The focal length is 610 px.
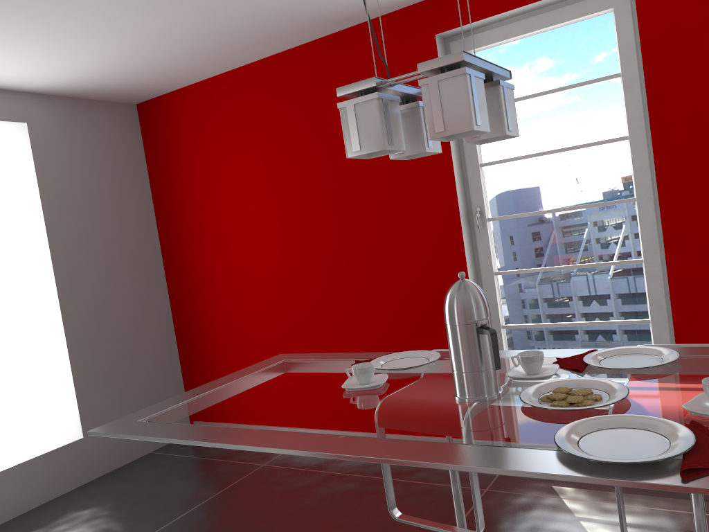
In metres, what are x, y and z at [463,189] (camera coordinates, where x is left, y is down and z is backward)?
(-0.62, -0.44, -3.52)

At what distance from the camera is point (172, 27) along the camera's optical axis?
10.6ft

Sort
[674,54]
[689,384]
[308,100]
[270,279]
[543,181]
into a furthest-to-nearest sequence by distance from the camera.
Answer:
1. [270,279]
2. [308,100]
3. [543,181]
4. [674,54]
5. [689,384]

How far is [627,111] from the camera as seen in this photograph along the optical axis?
3.02 m

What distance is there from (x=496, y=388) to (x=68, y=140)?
3815mm

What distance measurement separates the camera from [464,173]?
3532mm

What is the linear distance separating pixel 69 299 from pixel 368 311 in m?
2.02

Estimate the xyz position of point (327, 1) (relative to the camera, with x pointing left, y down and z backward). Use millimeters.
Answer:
(139, -1375, -3196)

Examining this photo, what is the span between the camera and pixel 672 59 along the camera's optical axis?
9.18ft

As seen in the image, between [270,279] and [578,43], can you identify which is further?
[270,279]

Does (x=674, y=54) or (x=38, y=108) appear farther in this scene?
(x=38, y=108)

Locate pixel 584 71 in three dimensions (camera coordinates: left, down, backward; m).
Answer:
(-1.17, -0.99, -3.12)

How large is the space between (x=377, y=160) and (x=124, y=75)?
173 centimetres

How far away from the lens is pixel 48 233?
4026 mm

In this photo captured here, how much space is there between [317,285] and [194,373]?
1425mm

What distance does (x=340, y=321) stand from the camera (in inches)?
156

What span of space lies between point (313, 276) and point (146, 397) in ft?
5.40

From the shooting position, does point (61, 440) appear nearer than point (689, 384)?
No

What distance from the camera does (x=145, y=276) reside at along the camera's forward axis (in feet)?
15.2

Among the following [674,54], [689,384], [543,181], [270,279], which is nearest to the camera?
[689,384]

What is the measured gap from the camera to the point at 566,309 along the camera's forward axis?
10.9 feet

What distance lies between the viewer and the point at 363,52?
363 cm

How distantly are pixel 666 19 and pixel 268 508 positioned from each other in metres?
3.11
